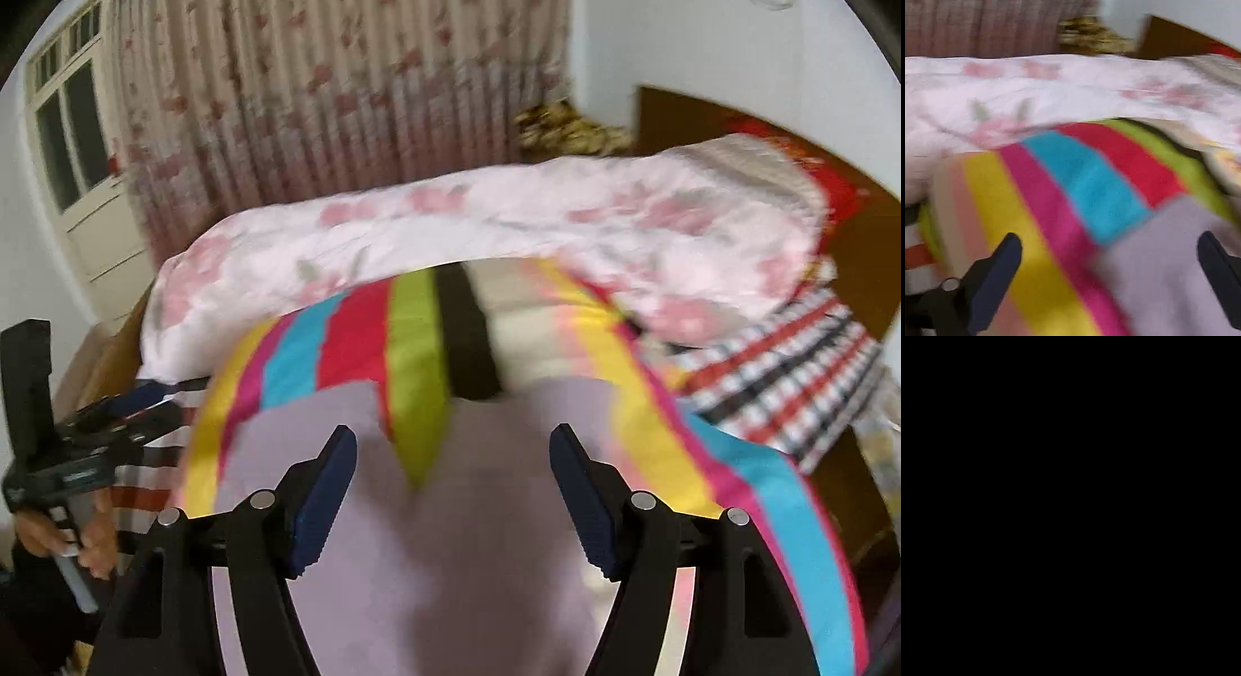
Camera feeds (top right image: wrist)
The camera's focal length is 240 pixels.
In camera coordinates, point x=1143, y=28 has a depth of 1.614 meters.
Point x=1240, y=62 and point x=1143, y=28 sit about 0.897 meters from each other.
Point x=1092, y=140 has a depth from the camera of 0.301 meters.
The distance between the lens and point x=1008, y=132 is 0.468 meters.
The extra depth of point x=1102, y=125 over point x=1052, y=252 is 0.158 meters.
